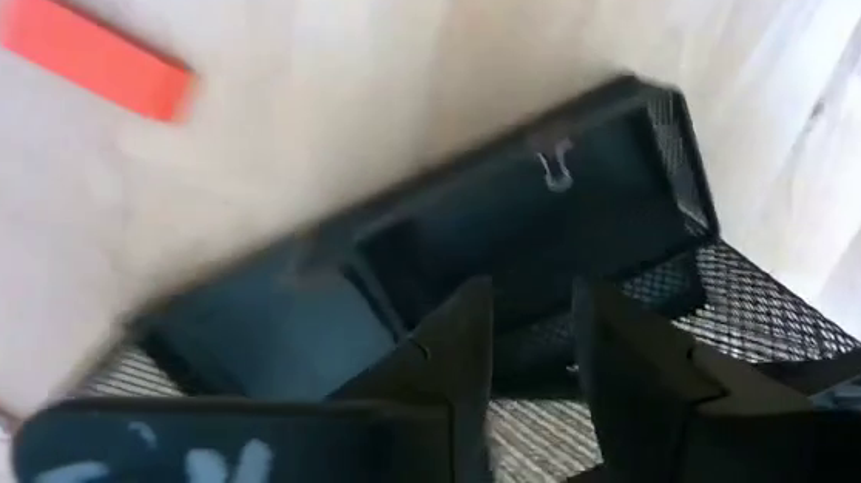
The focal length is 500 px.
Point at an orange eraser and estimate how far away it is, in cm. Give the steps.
Location: (40, 28)
Opposite edges: (74, 81), (103, 26)
Size in pixels = √((103 - 74)² + (81 - 26)²) = 62 px
True size ≈ 1.9 cm
Distance from the camera = focal length × true size / size in pixels = 500 × 1.9 / 62 = 15.3 cm
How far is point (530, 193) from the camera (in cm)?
18.3
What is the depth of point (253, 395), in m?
0.204
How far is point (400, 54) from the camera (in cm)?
16.4
